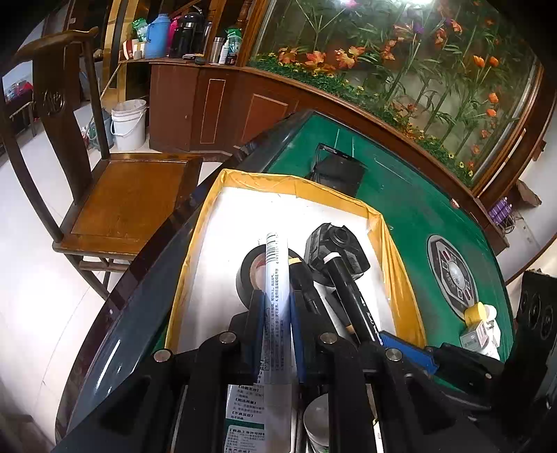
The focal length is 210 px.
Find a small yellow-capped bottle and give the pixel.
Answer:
[478,314]

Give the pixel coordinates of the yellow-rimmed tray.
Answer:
(379, 223)

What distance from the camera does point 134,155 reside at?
0.603m

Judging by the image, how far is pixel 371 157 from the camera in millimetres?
467

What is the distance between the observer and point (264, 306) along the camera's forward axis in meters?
0.114

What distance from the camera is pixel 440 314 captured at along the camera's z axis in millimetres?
223

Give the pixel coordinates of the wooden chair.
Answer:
(128, 199)

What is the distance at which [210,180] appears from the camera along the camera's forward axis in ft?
0.799

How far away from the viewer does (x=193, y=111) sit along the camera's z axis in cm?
110.4

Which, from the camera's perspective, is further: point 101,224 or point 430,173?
point 430,173

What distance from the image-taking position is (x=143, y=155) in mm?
616

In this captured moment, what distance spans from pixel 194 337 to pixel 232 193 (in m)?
0.135

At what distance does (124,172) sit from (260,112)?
0.937 metres

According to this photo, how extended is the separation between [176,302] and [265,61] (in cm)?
139.4

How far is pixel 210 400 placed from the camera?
0.157ft

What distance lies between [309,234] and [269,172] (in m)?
0.127

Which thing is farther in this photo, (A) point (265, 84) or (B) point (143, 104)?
(B) point (143, 104)

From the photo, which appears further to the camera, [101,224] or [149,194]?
[149,194]

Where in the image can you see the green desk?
(410,206)

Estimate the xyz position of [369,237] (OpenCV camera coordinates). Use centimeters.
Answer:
(10.8, -0.4, 23.0)

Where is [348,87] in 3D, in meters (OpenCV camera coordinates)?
(0.436, -0.902, 0.972)

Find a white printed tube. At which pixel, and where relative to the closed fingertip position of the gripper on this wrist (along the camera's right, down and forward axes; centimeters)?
[276, 296], offset (0.1, -0.4, -1.6)
